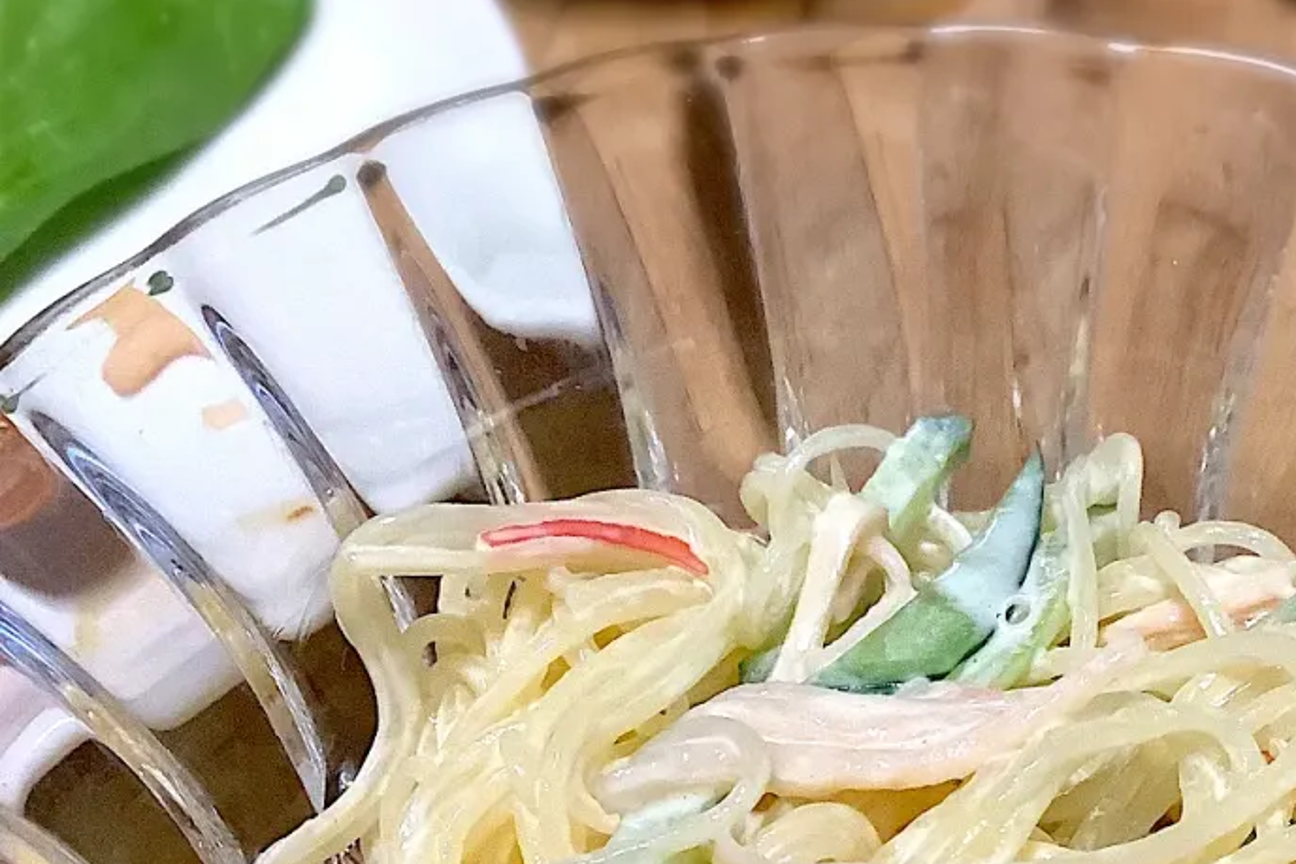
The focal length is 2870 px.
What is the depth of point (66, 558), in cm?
24.8
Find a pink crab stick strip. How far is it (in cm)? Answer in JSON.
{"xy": [588, 544], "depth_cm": 25.4}
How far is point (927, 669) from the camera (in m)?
0.242
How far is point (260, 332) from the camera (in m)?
0.265
